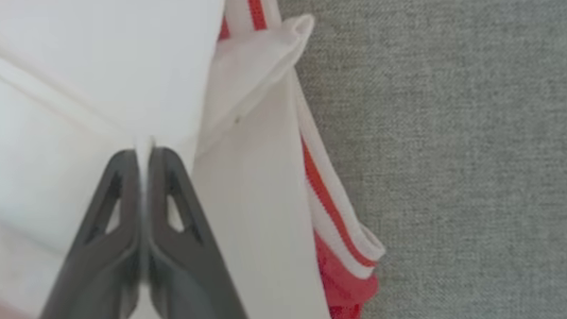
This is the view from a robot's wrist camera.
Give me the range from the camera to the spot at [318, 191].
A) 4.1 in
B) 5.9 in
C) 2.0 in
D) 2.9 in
B) 5.9 in
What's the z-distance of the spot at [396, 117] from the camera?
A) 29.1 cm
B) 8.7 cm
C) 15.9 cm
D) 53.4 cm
C) 15.9 cm
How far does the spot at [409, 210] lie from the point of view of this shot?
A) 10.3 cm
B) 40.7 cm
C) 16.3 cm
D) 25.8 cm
C) 16.3 cm
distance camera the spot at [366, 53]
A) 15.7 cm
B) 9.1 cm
A) 15.7 cm
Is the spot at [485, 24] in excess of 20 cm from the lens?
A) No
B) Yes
A) No
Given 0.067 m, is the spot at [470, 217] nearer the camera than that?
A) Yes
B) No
B) No
